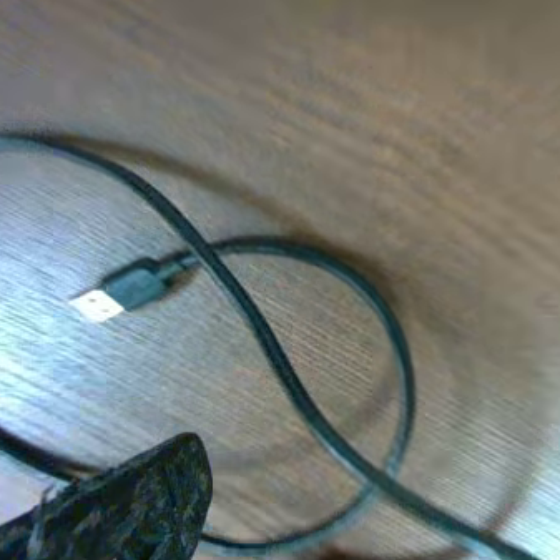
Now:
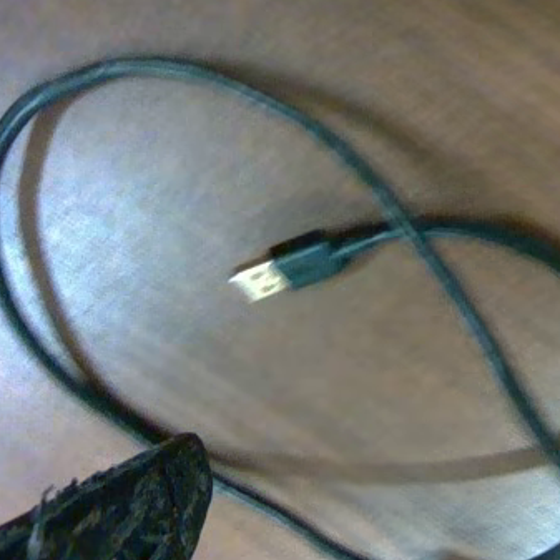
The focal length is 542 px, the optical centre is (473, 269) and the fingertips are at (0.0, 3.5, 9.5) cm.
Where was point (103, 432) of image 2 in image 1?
out of view
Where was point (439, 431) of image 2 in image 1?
[267, 418]
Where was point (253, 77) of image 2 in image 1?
[78, 143]
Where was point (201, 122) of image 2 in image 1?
[40, 182]
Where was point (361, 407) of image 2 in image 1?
[202, 406]
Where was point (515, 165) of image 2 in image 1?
[293, 190]
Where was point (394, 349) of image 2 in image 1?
[222, 351]
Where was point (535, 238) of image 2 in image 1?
[317, 246]
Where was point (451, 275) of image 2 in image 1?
[239, 286]
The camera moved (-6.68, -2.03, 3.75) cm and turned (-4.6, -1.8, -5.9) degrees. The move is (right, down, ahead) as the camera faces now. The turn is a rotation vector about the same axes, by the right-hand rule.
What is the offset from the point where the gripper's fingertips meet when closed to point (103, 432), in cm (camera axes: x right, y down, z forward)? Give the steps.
Match in image 1: out of view, so can't triangulate
Estimated depth: about 19.5 cm
Right of the camera: about -13.5 cm
Down from the camera: about 6.0 cm
From the fingertips = (right, down, depth) - fingertips = (-13.5, 6.0, 19.5) - (0.0, 3.5, 9.5) = (-13.5, 2.5, 10.0) cm
Between the fingers? no
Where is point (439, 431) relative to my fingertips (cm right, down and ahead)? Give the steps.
Match in image 1: (267, 418)
Lens distortion: small
Corrected for the turn = (267, 418) rotated by (4.6, 1.8, 5.9) degrees = (278, 350)
Parallax in x = 278 - 439 = -161 px
Pixels from centre = 278 - 473 = -195 px
Depth = (focal length * move right - pixels from centre * move ahead) / parallax = (542 * (-6.68) - (-195) * 3.75) / (-161) = (-3620.56 - (-731.25)) / (-161) = -2889.31 / (-161) = 17.9 cm
Right of the camera = (x - centre x) * depth / focal length = (439 - 473) * 17.9 / 542 = -1.1 cm
Down from the camera = (y - centre y) * depth / focal length = (431 - 269) * 17.9 / 542 = 5.4 cm
From the fingertips = (right, down, depth) - fingertips = (-1.1, 5.4, 17.9) - (0.0, 3.5, 9.5) = (-1.1, 1.9, 8.4) cm
Between the fingers? no
